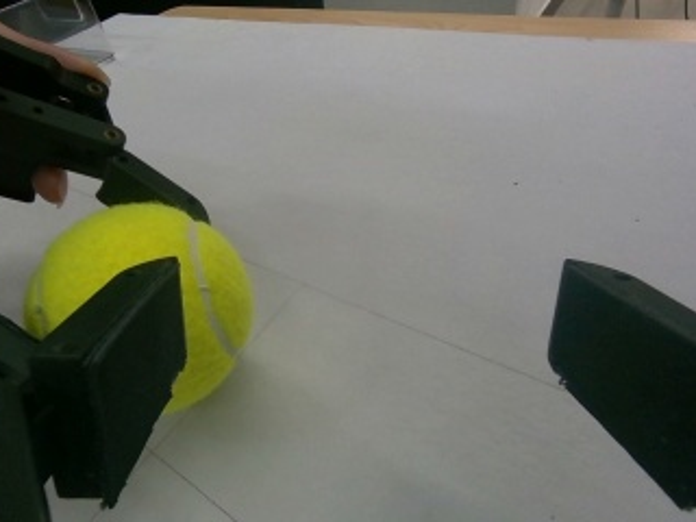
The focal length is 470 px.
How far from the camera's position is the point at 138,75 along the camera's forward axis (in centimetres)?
44.6

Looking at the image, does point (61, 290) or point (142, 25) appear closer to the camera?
point (61, 290)

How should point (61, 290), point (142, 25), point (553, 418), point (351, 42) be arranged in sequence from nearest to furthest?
point (61, 290) < point (553, 418) < point (351, 42) < point (142, 25)

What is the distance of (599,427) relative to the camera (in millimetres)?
158

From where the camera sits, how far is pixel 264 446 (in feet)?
0.542

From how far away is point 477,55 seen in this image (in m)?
0.370

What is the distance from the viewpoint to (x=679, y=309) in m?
0.077

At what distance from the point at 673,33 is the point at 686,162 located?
22.4 centimetres

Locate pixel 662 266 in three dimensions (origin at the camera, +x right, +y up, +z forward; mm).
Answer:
(130, -2, 201)

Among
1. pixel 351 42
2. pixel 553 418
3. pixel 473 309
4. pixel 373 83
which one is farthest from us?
pixel 351 42

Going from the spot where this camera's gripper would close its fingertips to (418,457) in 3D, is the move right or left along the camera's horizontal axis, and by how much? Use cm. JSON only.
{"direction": "right", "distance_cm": 2.0}

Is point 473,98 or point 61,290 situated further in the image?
point 473,98

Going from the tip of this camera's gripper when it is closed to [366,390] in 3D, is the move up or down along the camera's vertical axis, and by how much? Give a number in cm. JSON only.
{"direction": "down", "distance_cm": 4.2}

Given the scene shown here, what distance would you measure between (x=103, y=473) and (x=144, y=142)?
0.327 m

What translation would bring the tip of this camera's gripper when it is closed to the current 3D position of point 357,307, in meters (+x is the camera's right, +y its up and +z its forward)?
(0.001, -0.014, 0.093)

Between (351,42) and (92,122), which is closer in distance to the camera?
(92,122)

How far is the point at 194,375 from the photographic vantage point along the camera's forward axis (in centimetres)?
13.6

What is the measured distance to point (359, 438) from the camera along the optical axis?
6.45 inches

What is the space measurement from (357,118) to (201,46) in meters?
0.252

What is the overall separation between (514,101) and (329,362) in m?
0.223

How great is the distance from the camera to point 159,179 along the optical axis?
17.7 centimetres

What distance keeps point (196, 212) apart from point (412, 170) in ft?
0.451

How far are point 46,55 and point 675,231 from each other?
0.881 feet

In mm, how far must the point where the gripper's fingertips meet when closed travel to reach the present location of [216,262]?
55

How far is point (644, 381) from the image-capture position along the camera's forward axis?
77 millimetres

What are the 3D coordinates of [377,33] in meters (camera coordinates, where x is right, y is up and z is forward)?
(0.026, 0.208, 0.433)

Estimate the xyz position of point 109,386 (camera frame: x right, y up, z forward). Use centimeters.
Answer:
(-3.3, -1.7, 6.4)
